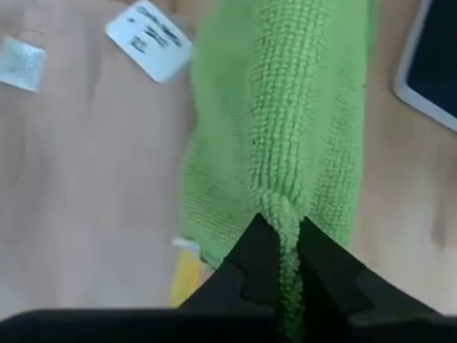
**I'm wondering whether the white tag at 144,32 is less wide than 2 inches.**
yes

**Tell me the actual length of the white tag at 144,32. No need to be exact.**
2 inches

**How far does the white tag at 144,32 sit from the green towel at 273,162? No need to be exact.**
7 inches

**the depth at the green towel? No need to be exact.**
4 inches

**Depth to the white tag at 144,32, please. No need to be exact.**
9 inches

